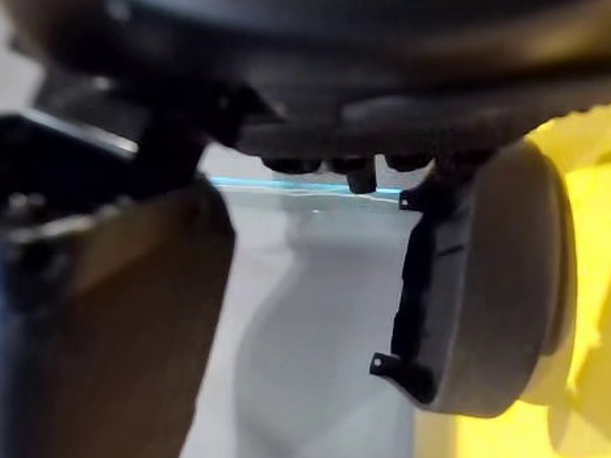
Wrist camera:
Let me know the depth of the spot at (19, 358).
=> About 47 mm.
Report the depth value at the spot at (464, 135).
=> Looks like 68 mm.
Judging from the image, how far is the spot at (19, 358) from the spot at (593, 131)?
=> Close to 187 mm.
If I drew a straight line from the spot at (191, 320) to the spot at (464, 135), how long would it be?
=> About 58 mm apart.
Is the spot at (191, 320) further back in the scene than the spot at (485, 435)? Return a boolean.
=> False
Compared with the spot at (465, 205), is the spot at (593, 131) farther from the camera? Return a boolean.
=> False
